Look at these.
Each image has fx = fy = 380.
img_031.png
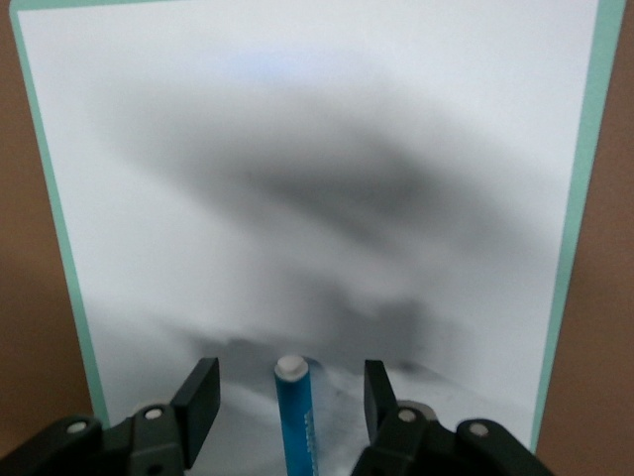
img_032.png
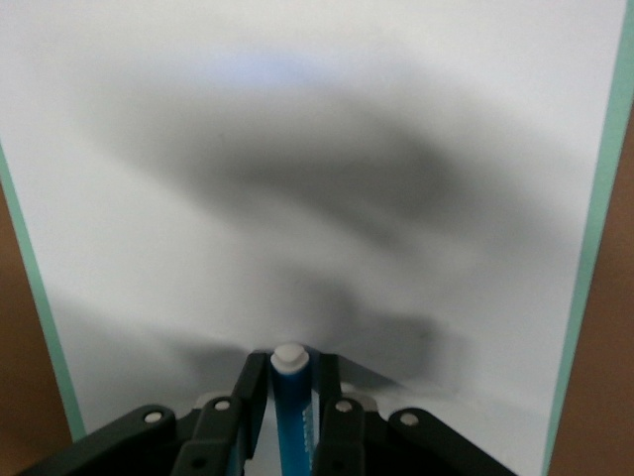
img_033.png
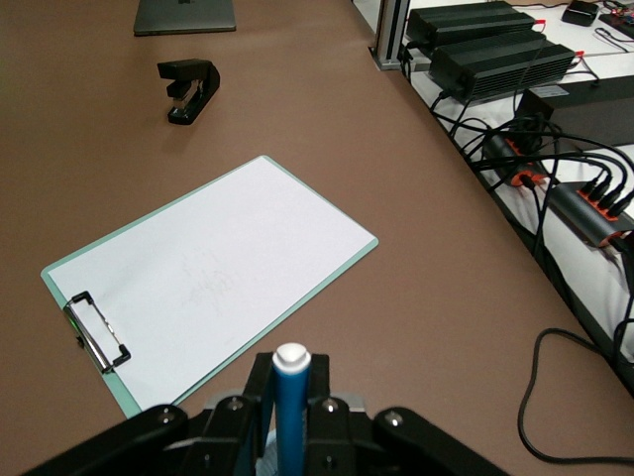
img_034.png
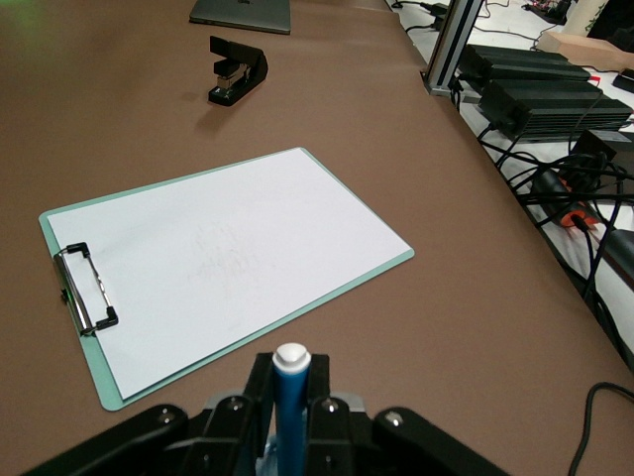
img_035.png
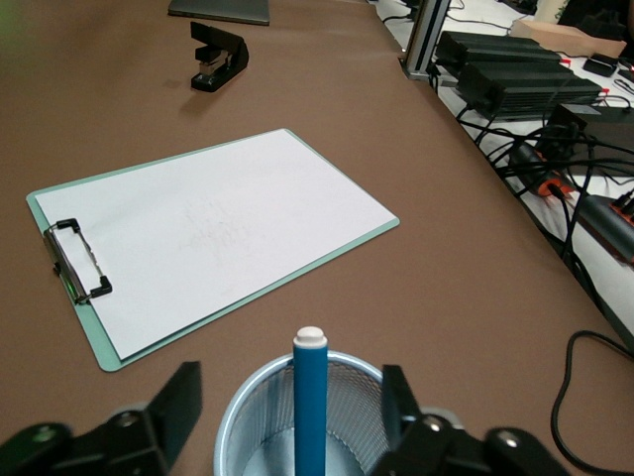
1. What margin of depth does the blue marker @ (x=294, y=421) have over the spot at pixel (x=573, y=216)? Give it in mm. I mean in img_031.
~24 millimetres
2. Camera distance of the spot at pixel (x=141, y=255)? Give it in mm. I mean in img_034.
~348 millimetres
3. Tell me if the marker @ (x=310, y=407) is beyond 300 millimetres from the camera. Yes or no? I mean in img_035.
No
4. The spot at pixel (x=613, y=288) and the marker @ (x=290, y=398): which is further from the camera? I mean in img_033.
The spot at pixel (x=613, y=288)
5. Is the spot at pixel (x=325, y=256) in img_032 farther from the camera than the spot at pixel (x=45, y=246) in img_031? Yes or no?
No
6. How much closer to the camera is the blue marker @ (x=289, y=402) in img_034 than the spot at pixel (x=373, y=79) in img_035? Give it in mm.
560 millimetres
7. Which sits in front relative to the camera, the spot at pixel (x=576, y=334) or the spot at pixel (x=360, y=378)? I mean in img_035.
The spot at pixel (x=360, y=378)
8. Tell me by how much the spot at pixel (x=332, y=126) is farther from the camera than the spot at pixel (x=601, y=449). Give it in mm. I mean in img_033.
~291 millimetres
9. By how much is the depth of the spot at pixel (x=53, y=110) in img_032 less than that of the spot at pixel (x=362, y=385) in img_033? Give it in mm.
207 millimetres
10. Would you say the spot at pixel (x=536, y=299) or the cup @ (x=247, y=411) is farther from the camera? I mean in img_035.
The spot at pixel (x=536, y=299)
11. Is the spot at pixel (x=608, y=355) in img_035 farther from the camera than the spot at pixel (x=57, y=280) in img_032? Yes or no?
Yes
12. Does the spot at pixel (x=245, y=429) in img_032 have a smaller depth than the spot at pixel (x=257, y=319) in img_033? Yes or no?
Yes
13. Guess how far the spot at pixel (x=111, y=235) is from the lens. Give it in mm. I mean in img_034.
~359 millimetres
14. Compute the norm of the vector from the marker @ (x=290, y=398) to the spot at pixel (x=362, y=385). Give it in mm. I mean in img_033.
~208 millimetres
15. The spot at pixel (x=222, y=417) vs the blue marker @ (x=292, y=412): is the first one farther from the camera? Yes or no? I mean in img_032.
No
